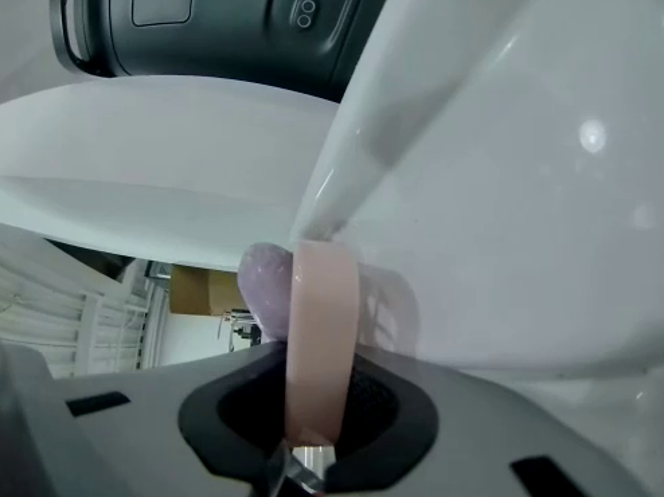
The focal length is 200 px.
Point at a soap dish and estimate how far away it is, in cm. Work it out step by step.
Position in the image: (323, 323)
Edges: (288, 343), (356, 347)
Size in the image = sqrt((356 - 288)**2 + (347 - 343)**2) = 68 px
Real size ~ 2.7 cm
Depth = focal length * real size / size in the image = 200 * 2.7 / 68 = 7.9 cm
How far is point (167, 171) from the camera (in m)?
0.168
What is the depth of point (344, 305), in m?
0.077
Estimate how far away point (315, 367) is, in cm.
7.4
